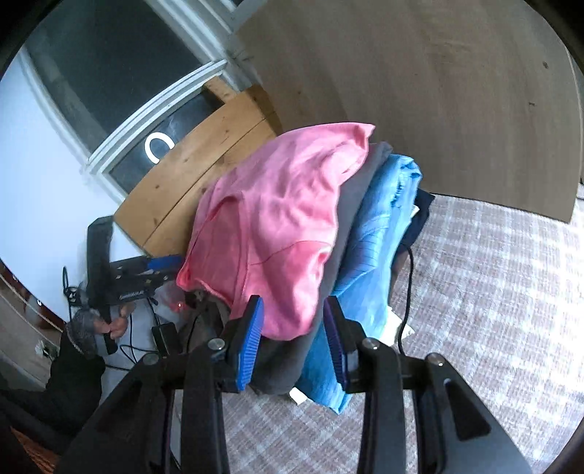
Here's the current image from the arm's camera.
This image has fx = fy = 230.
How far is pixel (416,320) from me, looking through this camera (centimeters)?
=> 19.2
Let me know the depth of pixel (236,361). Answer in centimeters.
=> 7.0
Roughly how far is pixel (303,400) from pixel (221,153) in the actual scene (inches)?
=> 17.0
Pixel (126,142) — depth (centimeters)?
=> 33.7
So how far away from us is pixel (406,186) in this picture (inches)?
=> 6.5
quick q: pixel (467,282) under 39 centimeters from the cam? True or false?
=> true
